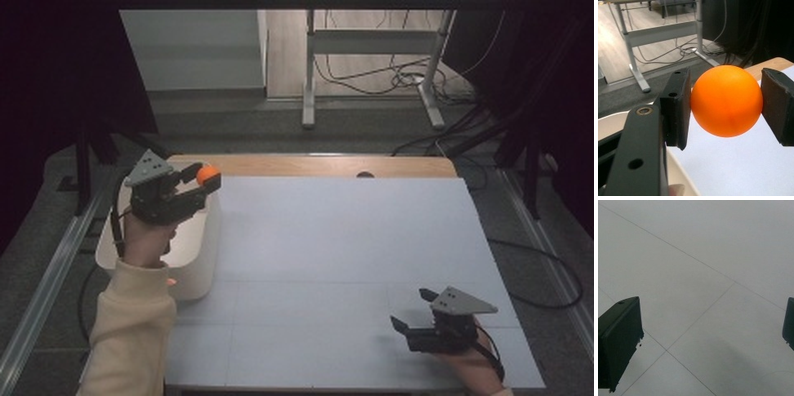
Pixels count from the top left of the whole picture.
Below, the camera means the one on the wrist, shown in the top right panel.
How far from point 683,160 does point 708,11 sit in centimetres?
197.3

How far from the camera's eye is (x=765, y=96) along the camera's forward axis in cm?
10.3

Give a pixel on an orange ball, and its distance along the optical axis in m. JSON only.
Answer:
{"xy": [726, 100], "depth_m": 0.096}

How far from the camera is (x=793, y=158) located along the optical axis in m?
0.329

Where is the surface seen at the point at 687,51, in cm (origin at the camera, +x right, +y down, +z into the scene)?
(-10.3, -58.8, 228.2)

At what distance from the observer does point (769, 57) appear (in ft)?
5.303

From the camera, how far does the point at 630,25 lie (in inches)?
116.47

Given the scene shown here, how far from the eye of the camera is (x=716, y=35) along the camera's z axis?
2065 millimetres

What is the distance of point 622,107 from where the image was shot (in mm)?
1492

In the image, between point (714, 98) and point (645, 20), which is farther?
point (645, 20)

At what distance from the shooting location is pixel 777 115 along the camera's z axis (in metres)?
0.088

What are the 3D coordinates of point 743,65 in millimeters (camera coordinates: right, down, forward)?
(476, -321, 1721)

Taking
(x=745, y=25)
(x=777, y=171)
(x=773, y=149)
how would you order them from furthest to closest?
1. (x=745, y=25)
2. (x=773, y=149)
3. (x=777, y=171)

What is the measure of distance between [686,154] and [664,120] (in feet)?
0.935

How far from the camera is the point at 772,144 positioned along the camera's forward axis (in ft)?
1.175

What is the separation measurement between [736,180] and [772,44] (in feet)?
5.051

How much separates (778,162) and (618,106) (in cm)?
141.3

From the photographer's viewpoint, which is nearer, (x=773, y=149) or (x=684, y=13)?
(x=773, y=149)
